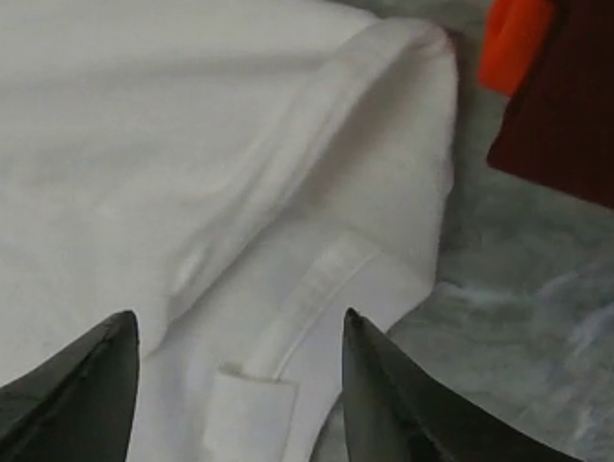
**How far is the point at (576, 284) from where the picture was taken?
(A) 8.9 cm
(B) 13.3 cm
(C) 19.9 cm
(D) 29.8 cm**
C

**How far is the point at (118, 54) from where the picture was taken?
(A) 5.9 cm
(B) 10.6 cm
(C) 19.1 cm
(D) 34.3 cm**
C

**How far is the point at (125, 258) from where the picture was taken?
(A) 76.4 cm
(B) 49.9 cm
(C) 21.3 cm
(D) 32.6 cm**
C

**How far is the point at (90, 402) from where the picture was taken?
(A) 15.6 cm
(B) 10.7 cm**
B

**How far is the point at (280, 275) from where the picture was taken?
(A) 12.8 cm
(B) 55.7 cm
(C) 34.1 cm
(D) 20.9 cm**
D

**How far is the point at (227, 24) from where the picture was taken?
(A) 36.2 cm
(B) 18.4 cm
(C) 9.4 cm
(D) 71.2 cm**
B

